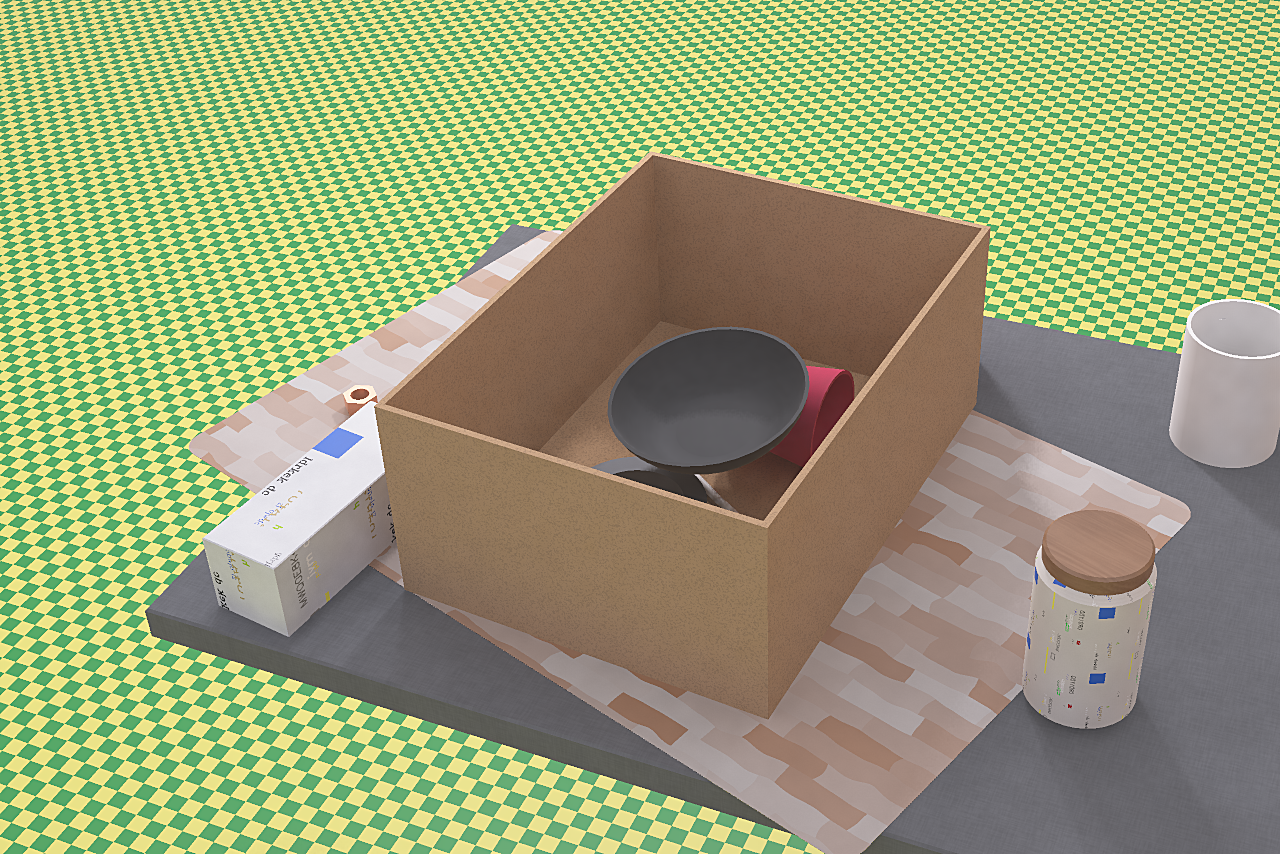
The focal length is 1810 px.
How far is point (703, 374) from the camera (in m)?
1.424
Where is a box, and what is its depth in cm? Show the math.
Location: (305, 530)
Edges: (276, 478), (355, 574)
Size in pixels = √((355 − 276)² + (574 − 478)²) = 124 px
Real size ≈ 9.2 cm
Distance = focal length × real size ÷ size in pixels = 1810 × 9.2 ÷ 124 = 134.3 cm
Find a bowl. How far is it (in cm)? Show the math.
Location: (709, 399)
Edges: (610, 425), (808, 376)
Size in pixels = √((808 − 610)² + (425 − 376)²) = 204 px
Real size ≈ 15.5 cm
Distance = focal length × real size ÷ size in pixels = 1810 × 15.5 ÷ 204 = 137.5 cm
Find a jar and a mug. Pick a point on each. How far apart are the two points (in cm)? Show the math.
Jar: at (1089, 618), depth ≈ 114.1 cm
Mug: at (1228, 387), depth ≈ 137.7 cm
Difference in the image plane ≈ 22.3 cm
Depth difference = 137.7 − 114.1 = 23.6 cm
Distance = √(difference in the image plane² + depth difference²) = √(22.3² + 23.6²) = 32.5 cm
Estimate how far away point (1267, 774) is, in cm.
116.9
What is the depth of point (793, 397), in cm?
137.2
